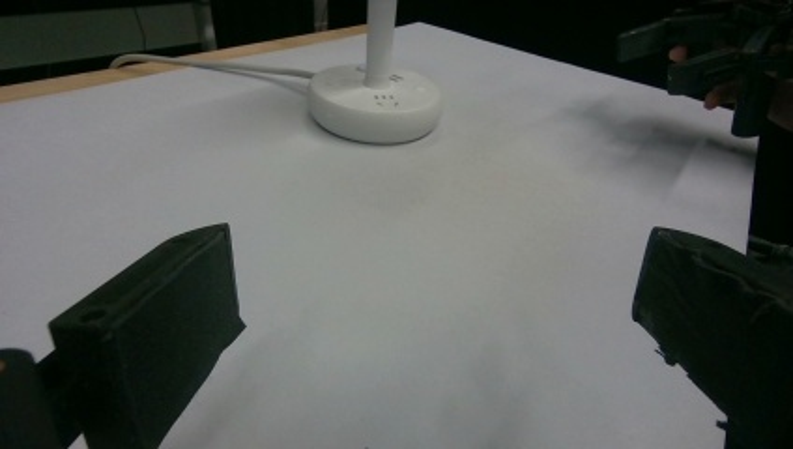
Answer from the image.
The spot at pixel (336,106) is 2.7 cm above the table.
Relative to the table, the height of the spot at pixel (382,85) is 3.3 cm.
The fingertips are 8.0 cm off the table.
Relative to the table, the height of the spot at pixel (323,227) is 0.0 cm.
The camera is 15.5 cm above the table.
